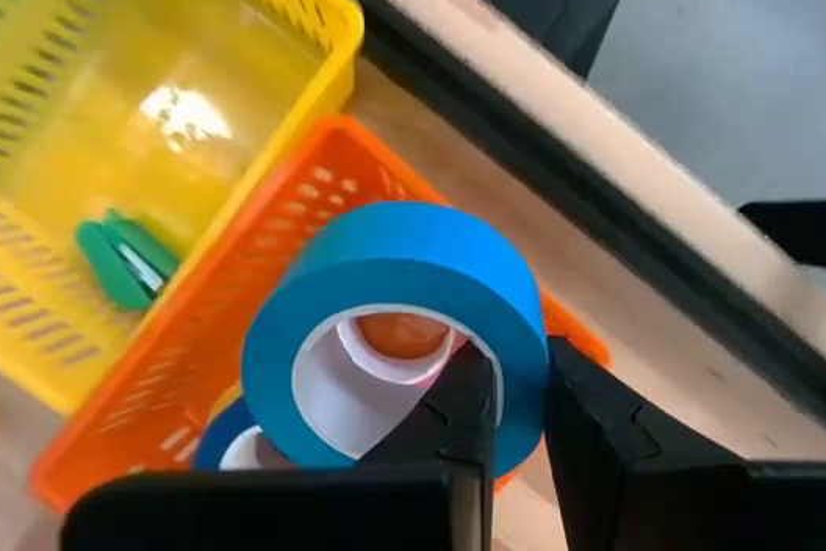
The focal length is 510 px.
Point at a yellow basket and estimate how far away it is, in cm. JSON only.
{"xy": [146, 90], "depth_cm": 19.7}
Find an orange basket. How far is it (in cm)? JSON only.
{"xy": [132, 432], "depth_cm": 18.2}
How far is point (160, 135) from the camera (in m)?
0.199
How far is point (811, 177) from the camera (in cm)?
102.3
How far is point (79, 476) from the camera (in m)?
0.163
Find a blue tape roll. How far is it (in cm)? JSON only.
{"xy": [413, 254], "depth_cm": 8.4}
